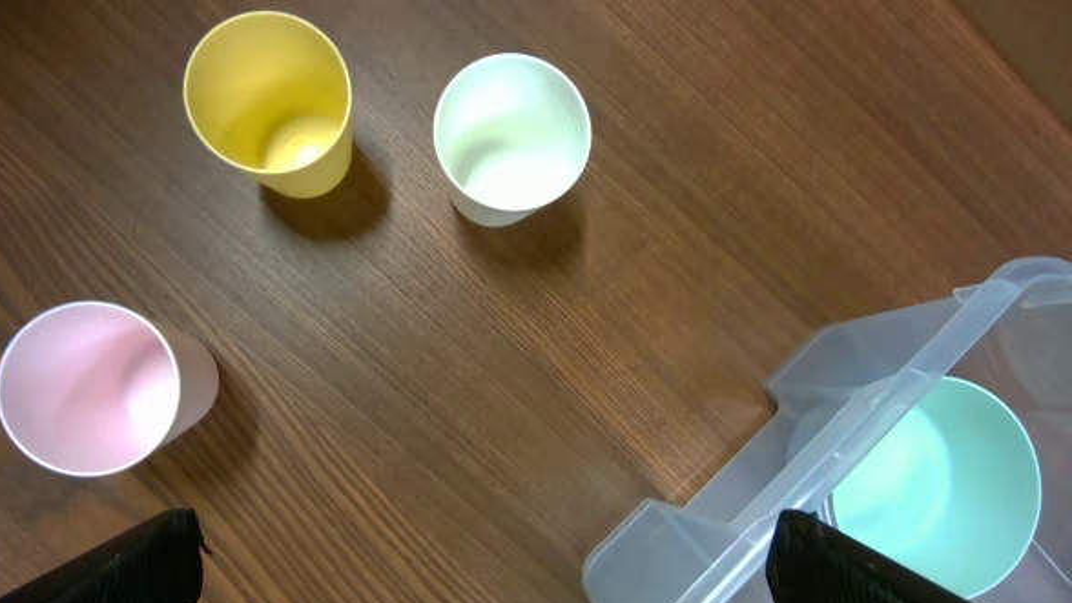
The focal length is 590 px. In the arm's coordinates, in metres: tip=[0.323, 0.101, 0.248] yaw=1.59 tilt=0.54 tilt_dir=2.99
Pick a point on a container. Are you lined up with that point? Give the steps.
Container: pixel (866, 392)
Spot straight below the gripper: (441, 417)
Gap right in the picture ~ 0.184 m
Gap up in the picture ~ 0.019 m
Picture right, in the arm's axes = (cos(yaw), sin(yaw)) = (cos(1.59), sin(1.59)) = (-0.019, 1.000)
Picture up, in the arm's axes = (-sin(yaw), cos(yaw)) = (-1.000, -0.019)
Move = gap right * picture right + gap up * picture up = 0.184 * (-0.019, 1.000) + 0.019 * (-1.000, -0.019) = (-0.022, 0.184) m
New position = tip + move = (0.323, 0.101) + (-0.022, 0.184) = (0.301, 0.285) m
Length of the move = sqrt((-0.022)**2 + 0.184**2) = 0.185 m
Lined up (within 0.02 m)? 0.185 >= 0.02, so no
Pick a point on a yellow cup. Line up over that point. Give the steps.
Yellow cup: pixel (267, 81)
Spot straight below the gripper: (441, 417)
Gap right in the picture ~ -0.098 m
Gap up in the picture ~ 0.182 m
Picture right, in the arm's axes = (cos(yaw), sin(yaw)) = (cos(1.59), sin(1.59)) = (-0.019, 1.000)
Picture up, in the arm's axes = (-sin(yaw), cos(yaw)) = (-1.000, -0.019)
Move = gap right * picture right + gap up * picture up = -0.098 * (-0.019, 1.000) + 0.182 * (-1.000, -0.019) = (-0.180, -0.101) m
New position = tip + move = (0.323, 0.101) + (-0.180, -0.101) = (0.143, 0.000) m
Length of the move = sqrt((-0.180)**2 + (-0.101)**2) = 0.206 m
Lined up to begin with (within 0.02 m)? 0.206 >= 0.02, so no
